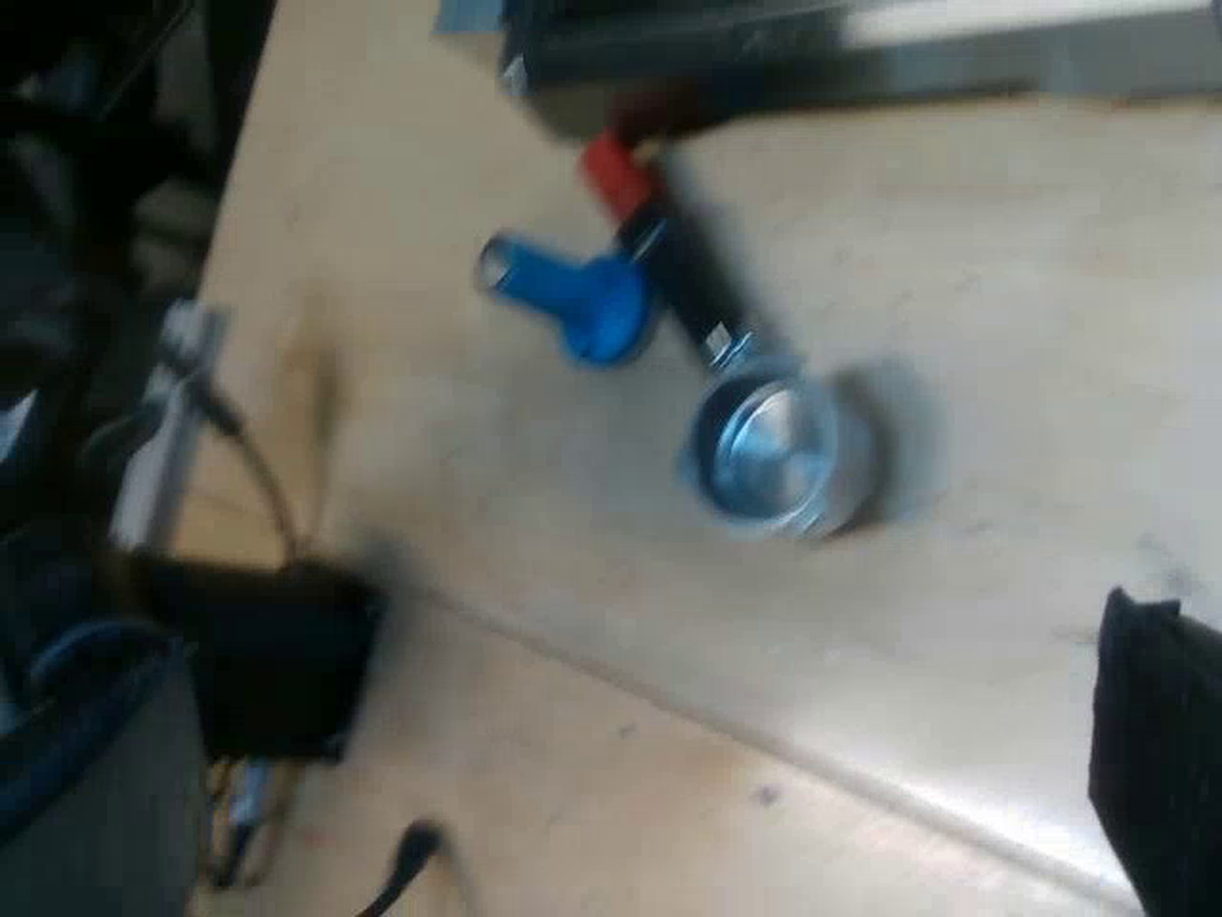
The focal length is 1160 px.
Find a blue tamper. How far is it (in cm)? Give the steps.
Pixel: (573, 297)
Opposite edges: (480, 286), (653, 318)
Span in the image = √((653 − 480)² + (318 − 286)²) = 176 px
Physical span ≈ 7.3 cm
Depth = focal length × physical span ÷ span in the image = 1160 × 7.3 ÷ 176 = 48.1 cm
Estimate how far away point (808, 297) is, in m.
0.43
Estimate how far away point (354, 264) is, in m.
0.67
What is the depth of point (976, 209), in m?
0.39
